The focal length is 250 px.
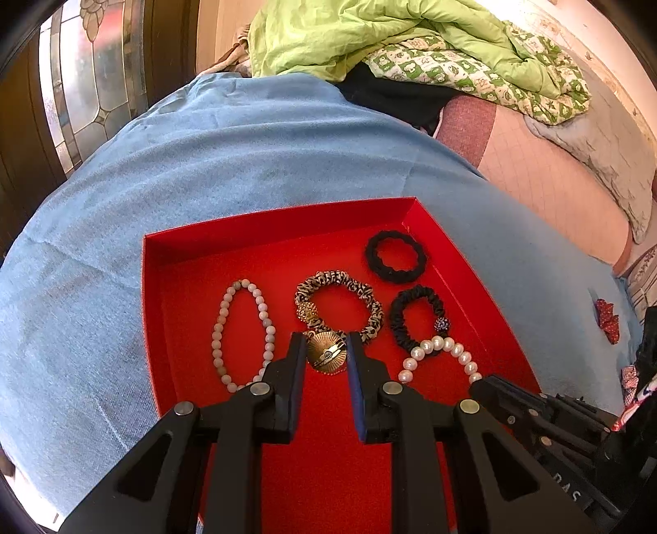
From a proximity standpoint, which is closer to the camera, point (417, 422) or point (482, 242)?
point (417, 422)

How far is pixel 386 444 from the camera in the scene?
0.128m

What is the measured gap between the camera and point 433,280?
215mm

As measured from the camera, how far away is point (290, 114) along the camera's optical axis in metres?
0.322

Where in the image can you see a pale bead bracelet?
[263,312]

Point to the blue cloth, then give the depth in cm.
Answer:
(246, 164), 23.8 cm

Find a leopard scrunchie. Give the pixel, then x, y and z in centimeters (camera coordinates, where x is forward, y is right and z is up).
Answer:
(366, 295), at (17.8, 2.8, -1.5)

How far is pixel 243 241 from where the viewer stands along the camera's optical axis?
182 millimetres

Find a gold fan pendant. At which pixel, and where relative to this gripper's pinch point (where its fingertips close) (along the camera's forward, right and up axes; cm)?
(326, 353), offset (-1.2, 0.0, -0.4)

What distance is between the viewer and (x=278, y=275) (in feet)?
0.593

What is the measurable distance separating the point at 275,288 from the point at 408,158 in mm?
309

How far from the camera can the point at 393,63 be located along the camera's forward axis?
0.378 metres

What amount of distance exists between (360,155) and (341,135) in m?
0.057

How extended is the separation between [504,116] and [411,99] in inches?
8.55

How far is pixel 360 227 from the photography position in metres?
0.228

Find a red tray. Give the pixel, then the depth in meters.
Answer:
(230,233), 0.170 meters

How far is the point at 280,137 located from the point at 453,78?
39.2cm

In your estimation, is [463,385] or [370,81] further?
[370,81]

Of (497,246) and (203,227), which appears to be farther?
(497,246)

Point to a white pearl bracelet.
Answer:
(444,344)

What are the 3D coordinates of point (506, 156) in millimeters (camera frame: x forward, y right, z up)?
(403, 394, 258)

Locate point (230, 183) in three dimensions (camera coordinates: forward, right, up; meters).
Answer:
(0.223, -0.094, 0.089)

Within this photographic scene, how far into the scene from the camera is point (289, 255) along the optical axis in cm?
19.4
